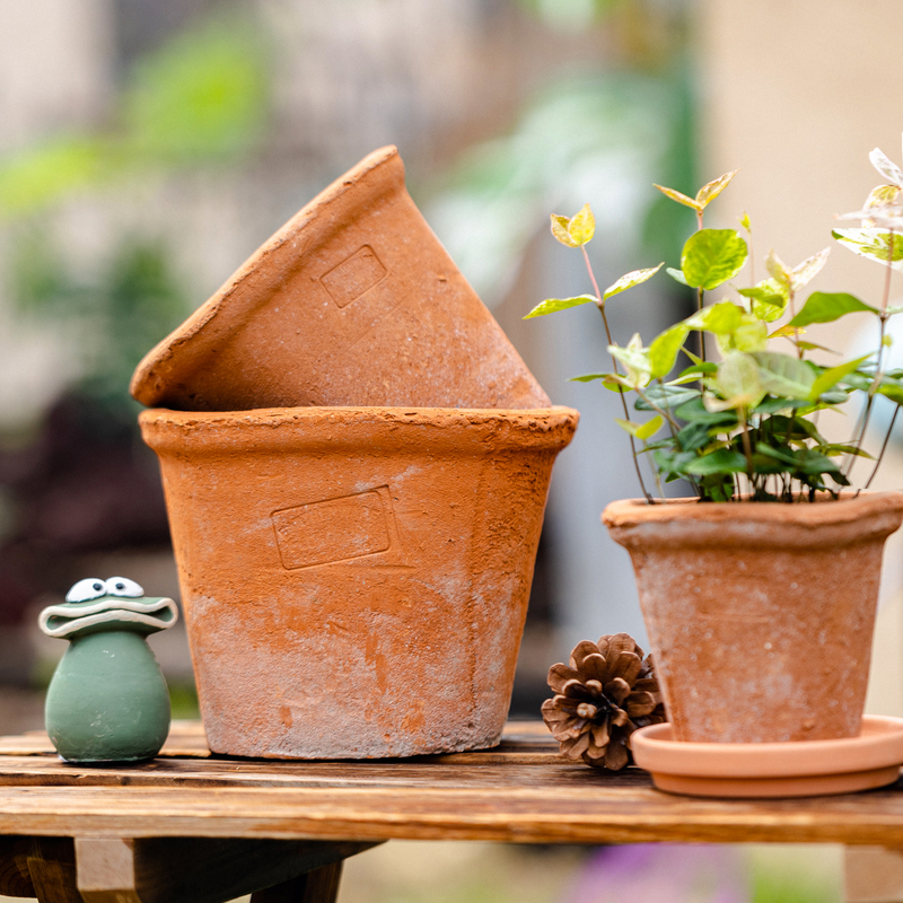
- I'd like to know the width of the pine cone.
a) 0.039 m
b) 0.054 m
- b
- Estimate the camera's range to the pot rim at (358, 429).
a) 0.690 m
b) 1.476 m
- a
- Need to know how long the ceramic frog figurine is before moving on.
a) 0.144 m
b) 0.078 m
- b
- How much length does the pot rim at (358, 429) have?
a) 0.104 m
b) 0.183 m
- b
